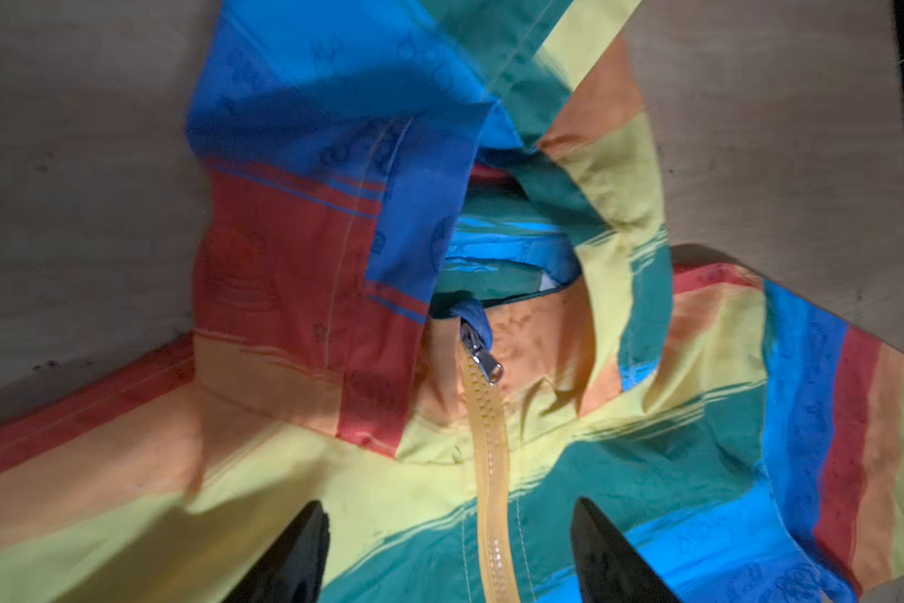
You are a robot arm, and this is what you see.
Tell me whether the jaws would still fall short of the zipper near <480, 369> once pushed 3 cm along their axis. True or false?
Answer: True.
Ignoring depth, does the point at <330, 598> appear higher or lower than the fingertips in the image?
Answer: Lower.
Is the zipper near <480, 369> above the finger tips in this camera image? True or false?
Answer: True.
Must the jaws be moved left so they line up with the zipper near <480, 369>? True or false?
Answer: False.
